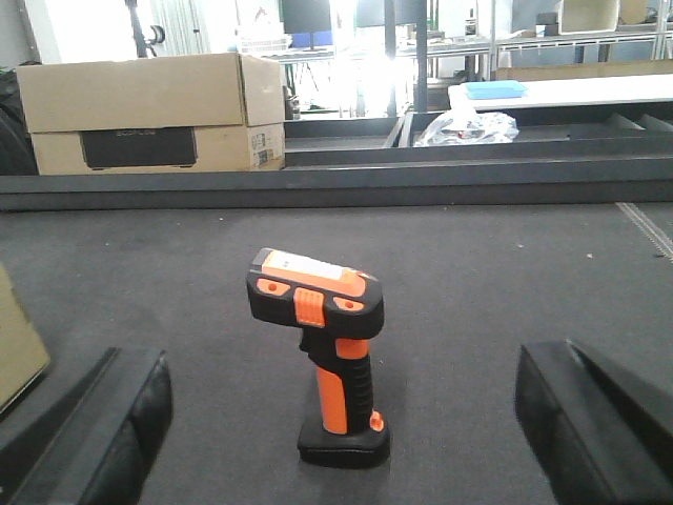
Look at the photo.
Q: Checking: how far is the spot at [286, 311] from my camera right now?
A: 38.0 cm
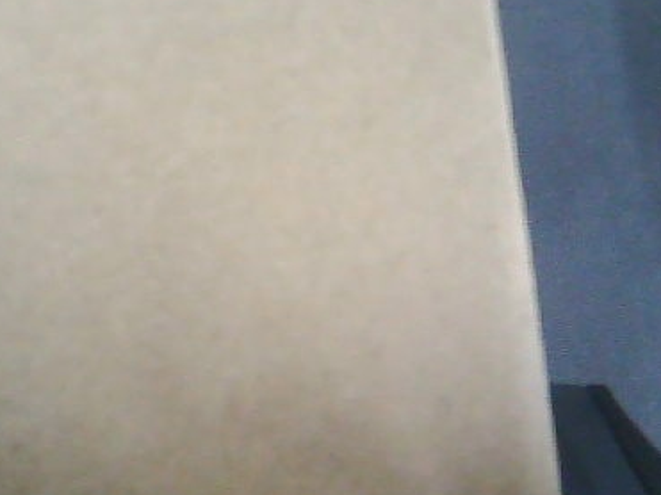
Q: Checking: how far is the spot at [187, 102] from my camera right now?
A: 7.3 cm
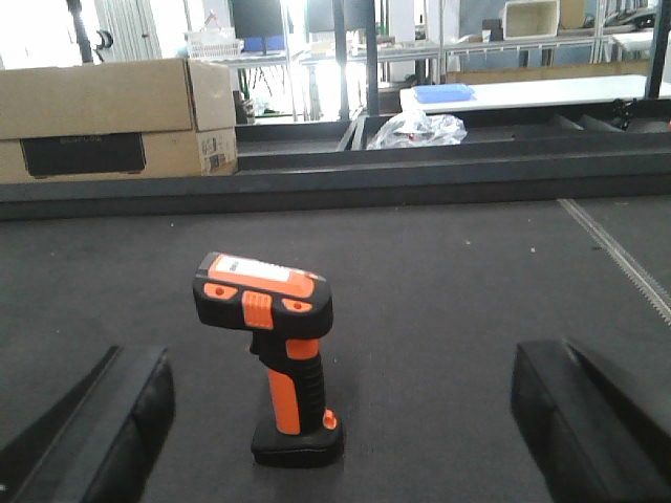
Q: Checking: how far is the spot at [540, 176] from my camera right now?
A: 94.7 cm
